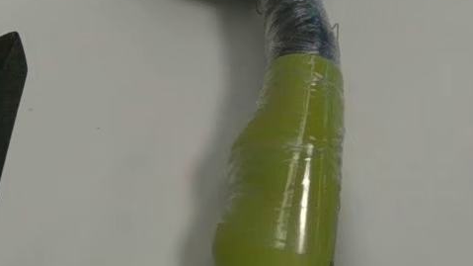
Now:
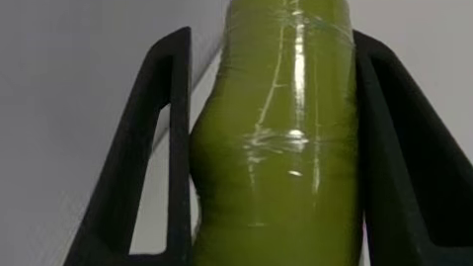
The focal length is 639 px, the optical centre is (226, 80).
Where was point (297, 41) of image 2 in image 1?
moved
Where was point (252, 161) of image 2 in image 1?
moved
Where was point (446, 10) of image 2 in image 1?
out of view
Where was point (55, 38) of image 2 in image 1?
out of view
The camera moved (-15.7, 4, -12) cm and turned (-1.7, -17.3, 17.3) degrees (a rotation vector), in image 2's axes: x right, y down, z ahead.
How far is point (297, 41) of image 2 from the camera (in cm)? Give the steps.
Match in image 1: it moved, so can't triangulate
Depth ≈ 10.2 cm
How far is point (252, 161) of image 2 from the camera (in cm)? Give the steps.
Match in image 1: it moved, so can't triangulate
Depth ≈ 9.4 cm
